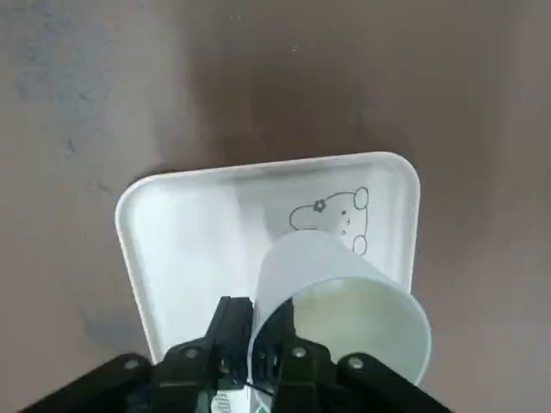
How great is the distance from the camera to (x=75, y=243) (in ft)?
0.79

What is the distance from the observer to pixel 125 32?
197 mm

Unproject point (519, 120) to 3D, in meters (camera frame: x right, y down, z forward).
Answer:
(0.186, -0.069, 0.254)

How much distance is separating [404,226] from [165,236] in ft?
0.61

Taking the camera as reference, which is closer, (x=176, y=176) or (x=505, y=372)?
(x=176, y=176)

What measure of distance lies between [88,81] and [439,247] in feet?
0.96

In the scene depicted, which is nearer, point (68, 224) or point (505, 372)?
point (68, 224)

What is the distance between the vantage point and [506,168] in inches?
10.56

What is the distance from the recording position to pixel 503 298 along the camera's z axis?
0.32m

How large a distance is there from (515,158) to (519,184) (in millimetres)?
25

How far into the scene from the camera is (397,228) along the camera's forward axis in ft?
0.89

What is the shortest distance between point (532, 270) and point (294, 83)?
0.938 ft

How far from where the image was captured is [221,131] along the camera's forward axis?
22.6cm

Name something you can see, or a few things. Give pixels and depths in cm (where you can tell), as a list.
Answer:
- white cup (340, 311)
- tray (195, 231): 24.7 cm

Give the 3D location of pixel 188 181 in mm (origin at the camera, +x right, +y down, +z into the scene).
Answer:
(-63, -20, 233)

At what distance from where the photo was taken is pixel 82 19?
191 mm

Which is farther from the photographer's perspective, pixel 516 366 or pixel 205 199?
pixel 516 366

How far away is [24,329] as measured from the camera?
0.26 meters
